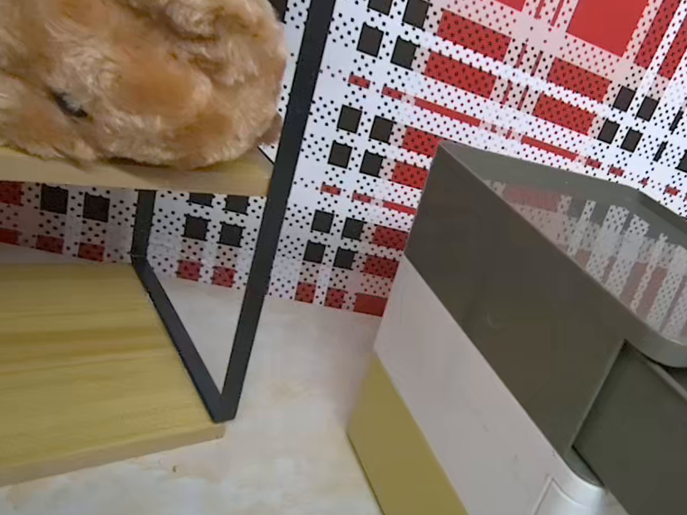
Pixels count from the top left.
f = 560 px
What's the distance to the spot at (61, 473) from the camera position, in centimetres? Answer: 35.5 cm
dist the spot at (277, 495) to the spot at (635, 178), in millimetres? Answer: 476 mm
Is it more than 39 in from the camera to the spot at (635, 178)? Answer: no
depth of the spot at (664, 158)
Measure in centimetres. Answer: 56.3 cm
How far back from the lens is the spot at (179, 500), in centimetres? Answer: 35.3 cm
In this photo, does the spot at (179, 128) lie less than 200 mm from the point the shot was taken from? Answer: no
